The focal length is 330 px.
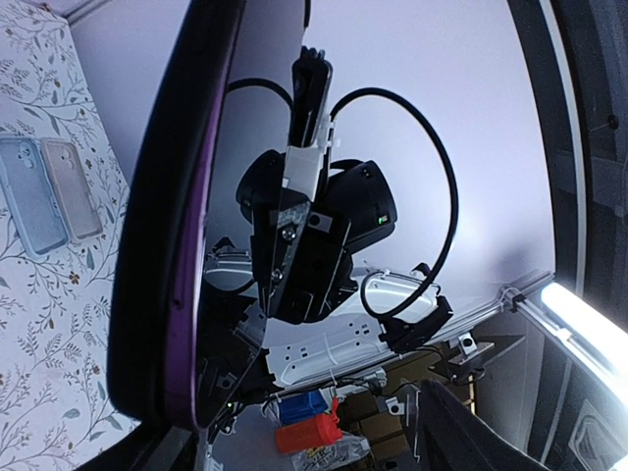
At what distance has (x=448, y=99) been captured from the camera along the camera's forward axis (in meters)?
0.632

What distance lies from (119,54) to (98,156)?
0.748ft

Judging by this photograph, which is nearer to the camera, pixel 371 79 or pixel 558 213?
pixel 371 79

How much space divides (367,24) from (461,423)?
0.680m

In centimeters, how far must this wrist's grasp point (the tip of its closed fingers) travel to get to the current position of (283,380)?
45.4

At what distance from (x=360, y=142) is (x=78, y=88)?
21.71 inches

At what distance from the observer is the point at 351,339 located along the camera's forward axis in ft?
1.667

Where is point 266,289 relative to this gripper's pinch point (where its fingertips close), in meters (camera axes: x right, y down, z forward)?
(-0.022, -0.023, 0.066)

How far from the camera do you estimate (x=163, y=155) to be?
5.1 centimetres

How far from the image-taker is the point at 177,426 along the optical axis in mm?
64

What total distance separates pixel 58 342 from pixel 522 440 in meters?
5.095

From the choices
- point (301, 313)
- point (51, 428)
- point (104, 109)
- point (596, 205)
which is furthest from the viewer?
point (596, 205)

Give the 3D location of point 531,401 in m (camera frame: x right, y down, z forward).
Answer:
(2.655, 2.057, 3.064)

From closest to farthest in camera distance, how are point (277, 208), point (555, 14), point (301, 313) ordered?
point (277, 208) < point (301, 313) < point (555, 14)

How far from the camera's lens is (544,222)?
758 mm

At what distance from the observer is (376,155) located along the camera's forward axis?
0.657m

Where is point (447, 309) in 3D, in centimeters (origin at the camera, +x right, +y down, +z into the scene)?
(19.0, 10.9, 42.9)

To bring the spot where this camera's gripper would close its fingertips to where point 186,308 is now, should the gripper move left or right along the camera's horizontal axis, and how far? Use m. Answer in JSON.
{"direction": "left", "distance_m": 0.023}

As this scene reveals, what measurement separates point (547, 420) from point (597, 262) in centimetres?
229.7

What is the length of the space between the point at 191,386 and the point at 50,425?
1.022ft

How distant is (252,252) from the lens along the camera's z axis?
15.5 cm

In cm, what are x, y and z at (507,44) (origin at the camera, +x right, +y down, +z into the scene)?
(45.6, -43.1, 60.0)

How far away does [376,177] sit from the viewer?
25.3cm

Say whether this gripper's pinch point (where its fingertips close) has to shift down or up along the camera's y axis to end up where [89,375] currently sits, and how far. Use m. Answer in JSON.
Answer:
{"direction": "down", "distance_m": 0.114}

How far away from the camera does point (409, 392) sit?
847 mm

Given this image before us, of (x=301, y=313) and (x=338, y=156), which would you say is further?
(x=338, y=156)

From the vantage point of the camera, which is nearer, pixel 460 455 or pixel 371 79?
pixel 460 455
